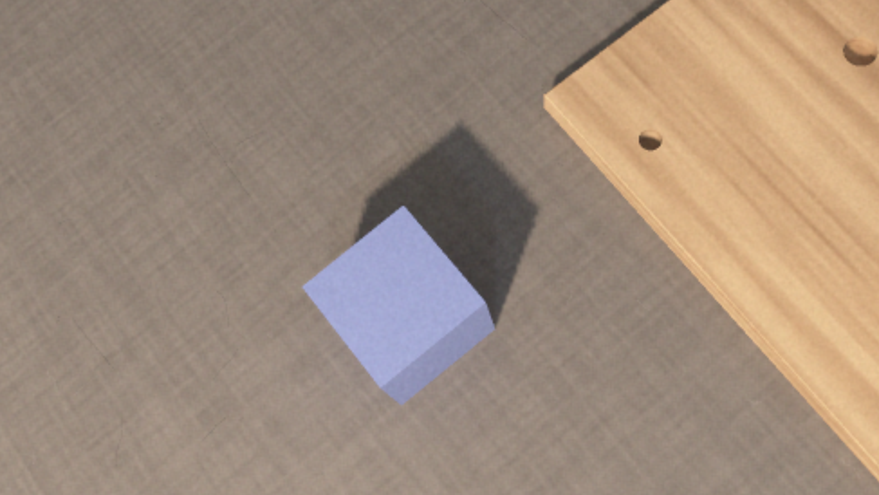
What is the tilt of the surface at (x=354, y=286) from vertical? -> 90°.
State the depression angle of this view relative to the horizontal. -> 73°.
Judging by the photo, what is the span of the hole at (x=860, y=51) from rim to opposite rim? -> 0.010m.
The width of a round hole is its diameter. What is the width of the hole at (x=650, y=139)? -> 0.008m.
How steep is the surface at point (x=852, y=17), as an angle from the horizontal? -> 0°.
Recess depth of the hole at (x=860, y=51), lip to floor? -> 0.006m.
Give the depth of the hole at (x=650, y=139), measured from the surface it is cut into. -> 0.009m.
